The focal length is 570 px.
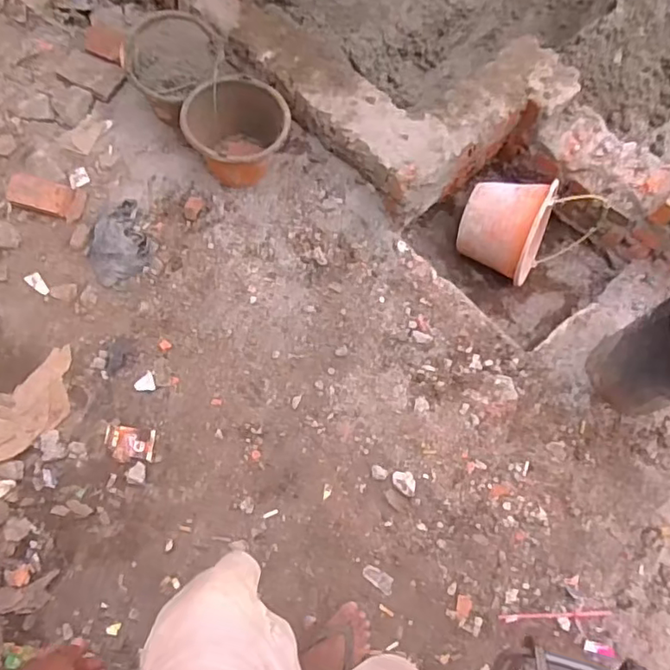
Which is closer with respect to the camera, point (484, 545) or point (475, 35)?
point (484, 545)

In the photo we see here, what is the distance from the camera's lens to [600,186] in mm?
1522

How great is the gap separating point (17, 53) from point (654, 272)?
1782mm

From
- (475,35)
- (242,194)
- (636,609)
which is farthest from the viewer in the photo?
(475,35)

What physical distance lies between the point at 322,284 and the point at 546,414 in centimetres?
62.4

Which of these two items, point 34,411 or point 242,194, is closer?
point 34,411

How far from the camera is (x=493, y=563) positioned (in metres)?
1.22

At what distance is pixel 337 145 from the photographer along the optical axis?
4.760 feet

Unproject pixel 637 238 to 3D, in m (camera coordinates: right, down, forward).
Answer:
(0.756, -0.232, 1.513)

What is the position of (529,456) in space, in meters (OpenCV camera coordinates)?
(0.447, 0.289, 1.323)

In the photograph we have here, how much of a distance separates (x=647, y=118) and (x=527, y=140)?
16.27 inches

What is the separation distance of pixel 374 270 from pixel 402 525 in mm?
648

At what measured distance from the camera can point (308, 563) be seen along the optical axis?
47.91 inches

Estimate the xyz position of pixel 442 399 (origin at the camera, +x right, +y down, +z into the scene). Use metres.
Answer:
(0.251, 0.163, 1.359)

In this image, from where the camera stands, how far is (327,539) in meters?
1.24

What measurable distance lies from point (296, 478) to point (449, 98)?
99.2cm

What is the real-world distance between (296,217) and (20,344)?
0.76 meters

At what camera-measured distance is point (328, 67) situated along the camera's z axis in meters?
1.45

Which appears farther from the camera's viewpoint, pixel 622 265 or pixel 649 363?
pixel 622 265

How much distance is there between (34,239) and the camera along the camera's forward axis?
1.41 meters

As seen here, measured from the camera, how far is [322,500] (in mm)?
1270

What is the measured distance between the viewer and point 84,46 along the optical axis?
1.59 metres

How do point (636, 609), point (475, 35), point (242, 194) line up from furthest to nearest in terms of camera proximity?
point (475, 35), point (242, 194), point (636, 609)
